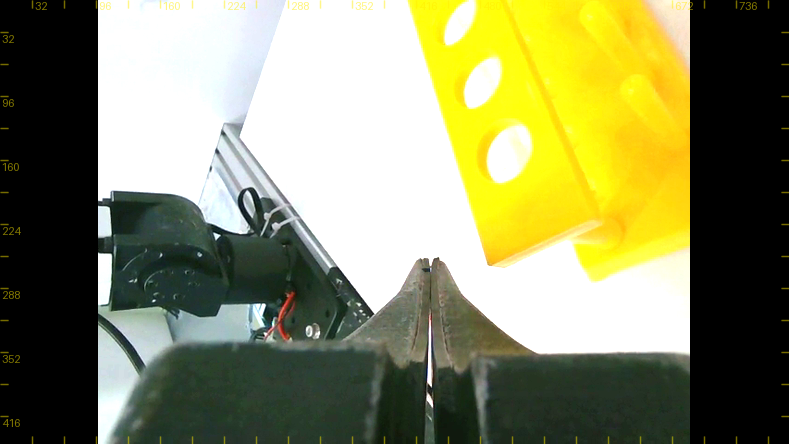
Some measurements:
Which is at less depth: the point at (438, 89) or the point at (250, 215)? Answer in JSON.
{"result": "point at (438, 89)"}
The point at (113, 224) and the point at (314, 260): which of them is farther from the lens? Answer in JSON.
{"result": "point at (314, 260)"}
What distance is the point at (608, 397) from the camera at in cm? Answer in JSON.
{"result_cm": 3.0}
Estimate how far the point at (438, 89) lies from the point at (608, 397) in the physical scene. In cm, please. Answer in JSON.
{"result_cm": 14.3}
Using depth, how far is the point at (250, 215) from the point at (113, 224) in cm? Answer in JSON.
{"result_cm": 16.7}
